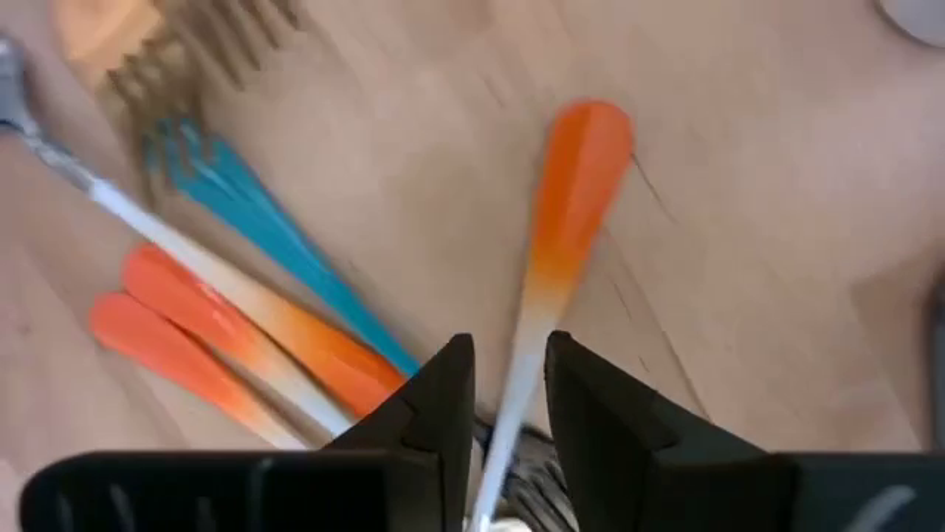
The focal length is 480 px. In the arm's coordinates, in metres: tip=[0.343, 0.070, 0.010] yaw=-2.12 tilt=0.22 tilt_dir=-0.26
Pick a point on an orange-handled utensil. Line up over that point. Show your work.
Orange-handled utensil: at (133, 331)
Spot straight below the gripper: (514, 330)
Offset right in the image ≈ -0.103 m
Offset up in the image ≈ -0.002 m
Image right, in the arm's axes = (cos(yaw), sin(yaw)) = (cos(-2.12), sin(-2.12)) = (-0.522, -0.853)
Image up, in the arm's axes = (-sin(yaw), cos(yaw)) = (0.853, -0.522)
Move = offset right * image right + offset up * image up = -0.103 * (-0.522, -0.853) + (-0.002) * (0.853, -0.522) = (0.052, 0.089) m
New position = tip + move = (0.343, 0.070) + (0.052, 0.089) = (0.395, 0.159) m
Distance to move = sqrt(0.052^2 + 0.089^2) = 0.103 m
Lined up before moving (within 0.02 m)? 0.103 >= 0.02, so no
